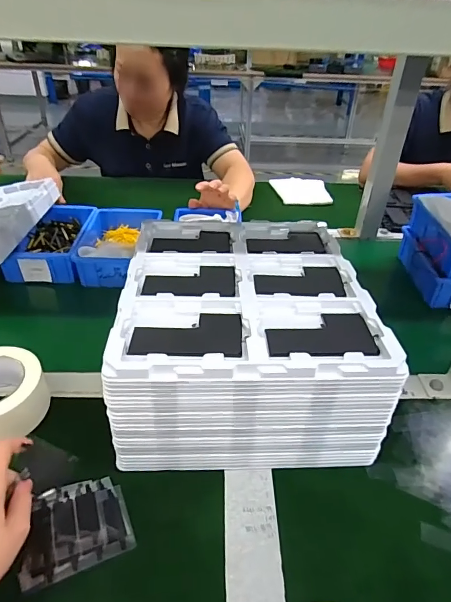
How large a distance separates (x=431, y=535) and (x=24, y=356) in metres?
0.471

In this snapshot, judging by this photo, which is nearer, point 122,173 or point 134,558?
point 134,558

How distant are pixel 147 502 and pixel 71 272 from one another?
1.384 ft

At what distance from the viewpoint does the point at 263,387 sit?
36.8cm

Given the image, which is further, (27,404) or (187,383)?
(27,404)

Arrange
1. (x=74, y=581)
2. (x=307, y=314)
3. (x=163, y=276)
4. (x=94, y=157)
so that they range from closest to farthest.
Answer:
(x=74, y=581) → (x=307, y=314) → (x=163, y=276) → (x=94, y=157)

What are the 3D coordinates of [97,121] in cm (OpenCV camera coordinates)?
(-33.4, -46.7, 105.2)

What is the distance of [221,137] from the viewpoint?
42.58 inches

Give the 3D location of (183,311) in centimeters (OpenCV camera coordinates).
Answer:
(-4.4, 1.1, 43.0)

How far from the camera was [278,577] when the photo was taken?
1.155ft

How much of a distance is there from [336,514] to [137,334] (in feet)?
0.865

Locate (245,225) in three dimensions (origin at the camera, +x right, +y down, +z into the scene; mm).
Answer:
(29, -112, 600)

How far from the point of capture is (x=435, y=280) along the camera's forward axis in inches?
26.12

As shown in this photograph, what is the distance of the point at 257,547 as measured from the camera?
0.370 meters

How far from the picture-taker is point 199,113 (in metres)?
1.059

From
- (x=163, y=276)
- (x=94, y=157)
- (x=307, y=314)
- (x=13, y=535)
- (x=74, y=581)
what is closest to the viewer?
(x=13, y=535)

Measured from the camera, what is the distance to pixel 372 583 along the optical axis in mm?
352

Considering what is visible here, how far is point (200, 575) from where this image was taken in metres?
0.350

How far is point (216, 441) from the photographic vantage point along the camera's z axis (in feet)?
1.325

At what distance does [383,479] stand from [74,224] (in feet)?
2.291

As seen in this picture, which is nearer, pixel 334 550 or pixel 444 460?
pixel 334 550

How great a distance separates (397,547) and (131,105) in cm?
101.9

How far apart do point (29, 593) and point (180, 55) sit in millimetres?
1002
